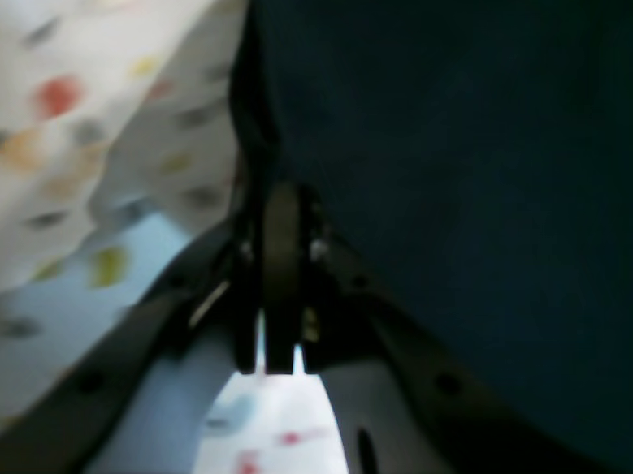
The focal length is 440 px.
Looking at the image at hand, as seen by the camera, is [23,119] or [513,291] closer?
[23,119]

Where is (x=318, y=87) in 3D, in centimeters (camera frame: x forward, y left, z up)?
(15.9, 0.0, 5.4)

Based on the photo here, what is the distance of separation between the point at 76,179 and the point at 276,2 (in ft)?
0.311

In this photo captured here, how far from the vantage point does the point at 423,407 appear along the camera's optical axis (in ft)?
0.203

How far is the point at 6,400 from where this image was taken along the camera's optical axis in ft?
0.457

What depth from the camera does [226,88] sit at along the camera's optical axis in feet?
0.524

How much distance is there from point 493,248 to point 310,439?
0.102 metres

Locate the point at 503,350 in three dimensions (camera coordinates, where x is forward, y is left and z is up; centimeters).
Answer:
(17.4, -7.0, -4.3)

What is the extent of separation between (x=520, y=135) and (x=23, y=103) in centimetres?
18.0

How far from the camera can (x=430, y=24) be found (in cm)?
17.0

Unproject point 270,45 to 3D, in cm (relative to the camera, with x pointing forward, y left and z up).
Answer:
(15.5, 1.6, 6.7)

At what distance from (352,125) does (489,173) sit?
0.184 ft

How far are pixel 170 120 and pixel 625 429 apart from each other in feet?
0.685

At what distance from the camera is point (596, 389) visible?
180 mm

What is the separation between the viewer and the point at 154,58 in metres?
0.152

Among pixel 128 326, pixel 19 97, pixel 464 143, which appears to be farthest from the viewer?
pixel 464 143

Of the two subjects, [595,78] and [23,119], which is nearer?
[23,119]

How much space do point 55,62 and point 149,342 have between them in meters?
0.122

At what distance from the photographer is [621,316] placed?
183 mm

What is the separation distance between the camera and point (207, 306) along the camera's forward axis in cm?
8.2

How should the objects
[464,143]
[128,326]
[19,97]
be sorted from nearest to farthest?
[128,326], [19,97], [464,143]

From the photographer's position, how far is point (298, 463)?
172 mm

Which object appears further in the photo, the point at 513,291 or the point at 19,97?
the point at 513,291
